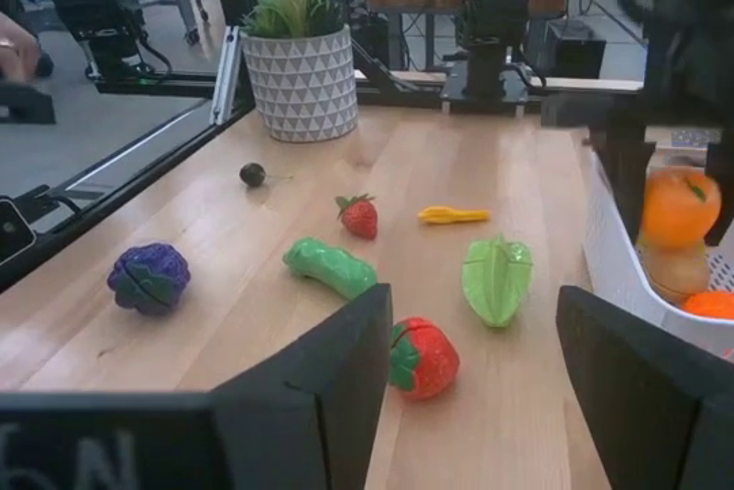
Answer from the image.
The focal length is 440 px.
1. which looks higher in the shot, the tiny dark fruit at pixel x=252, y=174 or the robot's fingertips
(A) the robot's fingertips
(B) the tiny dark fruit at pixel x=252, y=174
B
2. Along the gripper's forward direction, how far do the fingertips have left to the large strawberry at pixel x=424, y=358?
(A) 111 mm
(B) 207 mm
A
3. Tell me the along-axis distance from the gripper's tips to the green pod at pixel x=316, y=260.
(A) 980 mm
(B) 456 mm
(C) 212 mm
C
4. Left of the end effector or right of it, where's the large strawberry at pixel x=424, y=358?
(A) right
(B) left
B
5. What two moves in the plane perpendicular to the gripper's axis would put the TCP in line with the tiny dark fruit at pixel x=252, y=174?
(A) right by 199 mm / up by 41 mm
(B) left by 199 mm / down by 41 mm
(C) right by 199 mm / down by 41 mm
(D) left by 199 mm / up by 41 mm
B
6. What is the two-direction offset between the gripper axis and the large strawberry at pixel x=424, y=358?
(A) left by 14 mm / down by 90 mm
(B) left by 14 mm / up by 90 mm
A
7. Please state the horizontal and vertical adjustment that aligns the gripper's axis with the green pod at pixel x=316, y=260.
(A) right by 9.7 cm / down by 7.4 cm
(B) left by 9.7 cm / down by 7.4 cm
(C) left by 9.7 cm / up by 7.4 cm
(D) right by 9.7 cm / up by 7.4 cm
B
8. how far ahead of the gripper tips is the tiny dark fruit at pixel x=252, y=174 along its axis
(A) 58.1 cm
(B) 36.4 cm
B
